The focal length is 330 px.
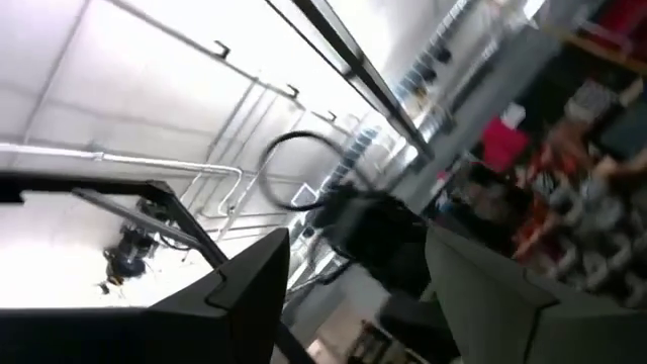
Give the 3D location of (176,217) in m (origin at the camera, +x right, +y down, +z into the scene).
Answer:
(-0.389, 0.088, 0.852)

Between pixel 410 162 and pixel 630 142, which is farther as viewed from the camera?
pixel 410 162

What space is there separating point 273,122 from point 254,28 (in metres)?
1.028

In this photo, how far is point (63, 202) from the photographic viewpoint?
6.901 ft

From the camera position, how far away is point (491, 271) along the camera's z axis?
0.071 m

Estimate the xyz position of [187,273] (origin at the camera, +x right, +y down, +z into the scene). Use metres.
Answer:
(-1.439, 0.935, 3.405)

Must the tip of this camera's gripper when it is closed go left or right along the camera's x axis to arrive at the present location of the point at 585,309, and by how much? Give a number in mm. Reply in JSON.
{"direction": "right", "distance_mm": 34}

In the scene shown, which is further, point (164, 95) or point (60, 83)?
point (164, 95)

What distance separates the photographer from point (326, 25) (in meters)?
1.674

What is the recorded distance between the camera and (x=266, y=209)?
4.167 metres

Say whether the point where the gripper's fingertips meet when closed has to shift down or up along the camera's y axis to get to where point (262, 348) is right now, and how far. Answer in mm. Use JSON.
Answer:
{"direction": "down", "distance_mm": 20}

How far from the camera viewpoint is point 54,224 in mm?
2144

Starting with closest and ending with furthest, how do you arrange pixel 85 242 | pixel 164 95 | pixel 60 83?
pixel 60 83 → pixel 164 95 → pixel 85 242

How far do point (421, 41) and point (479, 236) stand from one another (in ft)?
13.421

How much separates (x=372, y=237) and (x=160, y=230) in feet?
2.219

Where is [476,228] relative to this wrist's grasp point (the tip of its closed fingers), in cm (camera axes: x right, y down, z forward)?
(9.1, 1.1, 10.9)

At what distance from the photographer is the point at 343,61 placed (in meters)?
2.000

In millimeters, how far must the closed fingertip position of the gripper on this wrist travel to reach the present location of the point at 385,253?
150

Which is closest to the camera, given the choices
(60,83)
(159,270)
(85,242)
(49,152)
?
(60,83)

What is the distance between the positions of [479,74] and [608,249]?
11.274 feet

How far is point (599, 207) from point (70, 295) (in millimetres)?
3704

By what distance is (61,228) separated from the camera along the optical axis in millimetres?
2194

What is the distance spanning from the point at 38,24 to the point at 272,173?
247.6 cm

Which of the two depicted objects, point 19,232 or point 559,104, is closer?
point 19,232

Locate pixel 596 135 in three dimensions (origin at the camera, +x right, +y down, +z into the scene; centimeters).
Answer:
(151.4, -26.8, 179.8)

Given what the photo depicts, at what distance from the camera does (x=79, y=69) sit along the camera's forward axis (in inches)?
66.90

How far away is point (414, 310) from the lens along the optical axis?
207mm
